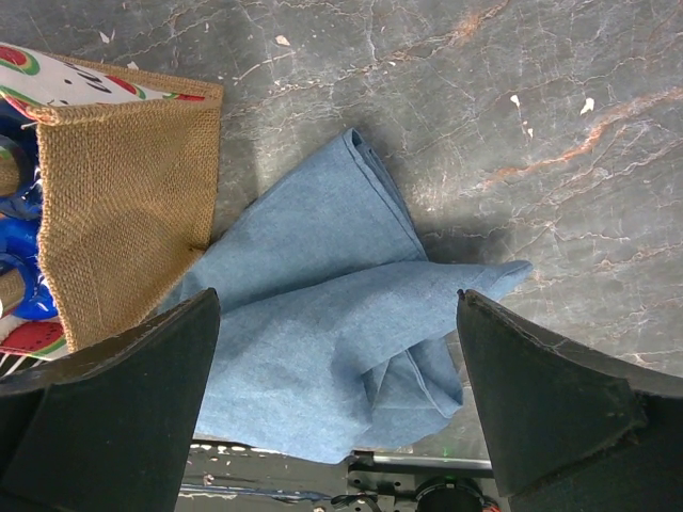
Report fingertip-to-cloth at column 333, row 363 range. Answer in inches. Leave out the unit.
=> 5.1
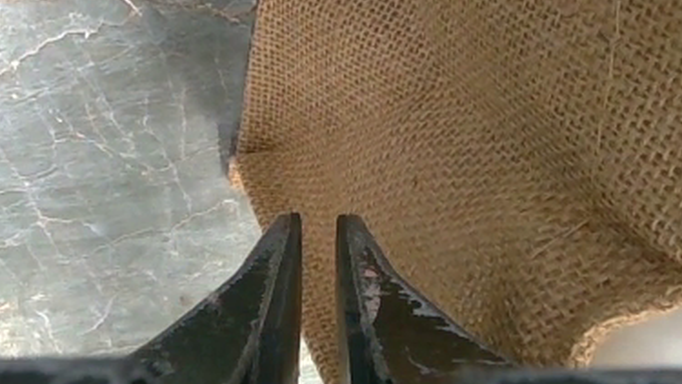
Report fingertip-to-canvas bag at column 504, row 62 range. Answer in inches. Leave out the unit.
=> 2.0
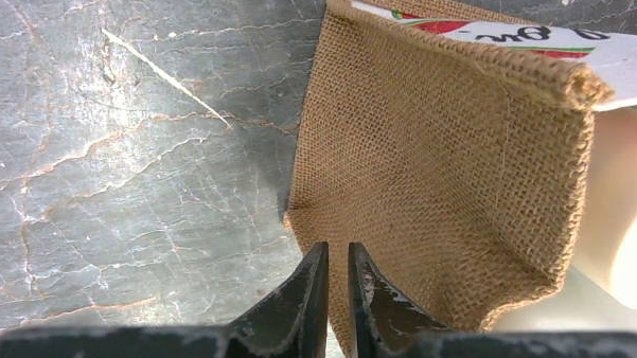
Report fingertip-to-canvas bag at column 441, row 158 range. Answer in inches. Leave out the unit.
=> 1.9
